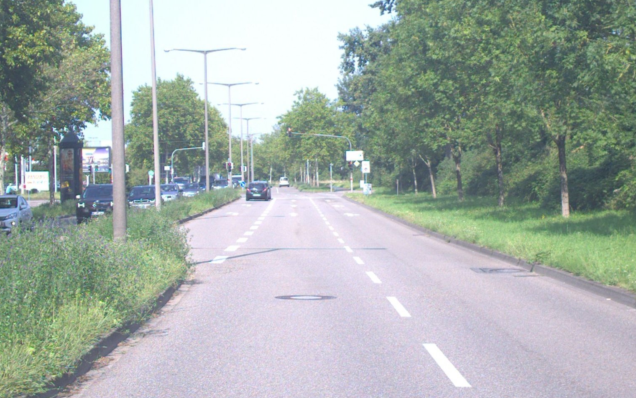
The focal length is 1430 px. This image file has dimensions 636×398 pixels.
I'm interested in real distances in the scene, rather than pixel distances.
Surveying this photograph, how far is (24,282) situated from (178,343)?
111 inches

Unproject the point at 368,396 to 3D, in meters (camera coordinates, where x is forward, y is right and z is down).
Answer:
(10.59, 0.37, 1.45)

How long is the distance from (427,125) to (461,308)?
44.9 m

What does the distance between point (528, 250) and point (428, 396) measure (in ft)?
61.3

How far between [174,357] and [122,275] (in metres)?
1.56

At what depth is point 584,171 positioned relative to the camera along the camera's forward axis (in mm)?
57474

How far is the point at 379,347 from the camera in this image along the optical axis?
13.8 metres

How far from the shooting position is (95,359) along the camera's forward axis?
1143 cm

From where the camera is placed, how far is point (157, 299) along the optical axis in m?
15.8

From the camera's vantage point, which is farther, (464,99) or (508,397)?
(464,99)

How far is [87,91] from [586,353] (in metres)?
62.9

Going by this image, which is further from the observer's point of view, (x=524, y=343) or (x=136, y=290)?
(x=136, y=290)

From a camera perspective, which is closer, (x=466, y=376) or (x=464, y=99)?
(x=466, y=376)

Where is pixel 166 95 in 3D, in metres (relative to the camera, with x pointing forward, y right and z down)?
(58.35, -6.17, -4.17)

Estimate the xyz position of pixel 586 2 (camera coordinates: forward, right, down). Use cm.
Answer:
(3067, 574, -416)

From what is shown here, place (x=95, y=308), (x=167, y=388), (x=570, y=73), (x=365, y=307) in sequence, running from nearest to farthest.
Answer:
(x=167, y=388), (x=95, y=308), (x=365, y=307), (x=570, y=73)

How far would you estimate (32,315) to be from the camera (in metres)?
11.1

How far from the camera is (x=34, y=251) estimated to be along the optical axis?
13.4 metres

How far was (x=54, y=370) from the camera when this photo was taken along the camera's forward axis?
9805mm

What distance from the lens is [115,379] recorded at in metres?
11.4

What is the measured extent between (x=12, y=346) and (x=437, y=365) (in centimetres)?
367

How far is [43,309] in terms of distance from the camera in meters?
11.3

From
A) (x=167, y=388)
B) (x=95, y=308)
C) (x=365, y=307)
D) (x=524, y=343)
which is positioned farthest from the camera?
(x=365, y=307)
